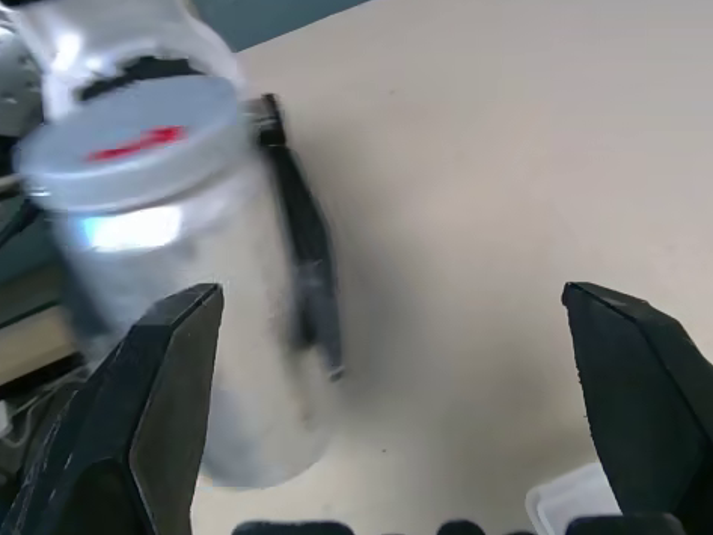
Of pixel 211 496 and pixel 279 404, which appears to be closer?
pixel 279 404

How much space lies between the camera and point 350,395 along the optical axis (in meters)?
0.288

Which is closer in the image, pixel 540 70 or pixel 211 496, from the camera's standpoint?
pixel 211 496

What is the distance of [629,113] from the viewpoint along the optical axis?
1.293 feet

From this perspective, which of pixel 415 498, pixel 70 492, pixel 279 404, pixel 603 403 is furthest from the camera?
pixel 415 498

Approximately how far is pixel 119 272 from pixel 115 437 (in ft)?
0.221

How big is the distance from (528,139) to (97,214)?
332 millimetres

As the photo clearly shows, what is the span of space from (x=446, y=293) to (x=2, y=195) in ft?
0.823

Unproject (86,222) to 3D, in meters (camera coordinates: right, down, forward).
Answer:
(-0.060, -0.010, 0.130)

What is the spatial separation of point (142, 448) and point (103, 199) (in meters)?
0.066

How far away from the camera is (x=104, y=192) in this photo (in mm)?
124

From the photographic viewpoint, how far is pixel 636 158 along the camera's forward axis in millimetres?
360

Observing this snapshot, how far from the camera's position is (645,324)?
0.097m

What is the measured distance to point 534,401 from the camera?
0.262 meters

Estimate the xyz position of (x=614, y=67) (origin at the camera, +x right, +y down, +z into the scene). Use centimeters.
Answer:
(19.1, -14.9, 44.0)

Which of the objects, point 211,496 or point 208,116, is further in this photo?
point 211,496

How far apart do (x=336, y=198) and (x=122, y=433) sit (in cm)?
33.9

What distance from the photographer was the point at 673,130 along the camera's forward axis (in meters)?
0.371

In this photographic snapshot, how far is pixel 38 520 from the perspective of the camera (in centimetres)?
6.6

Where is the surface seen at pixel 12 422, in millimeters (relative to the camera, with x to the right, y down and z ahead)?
(-715, 323, 1213)

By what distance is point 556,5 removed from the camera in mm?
538

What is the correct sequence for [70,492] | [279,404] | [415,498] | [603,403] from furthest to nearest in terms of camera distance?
[415,498], [279,404], [603,403], [70,492]
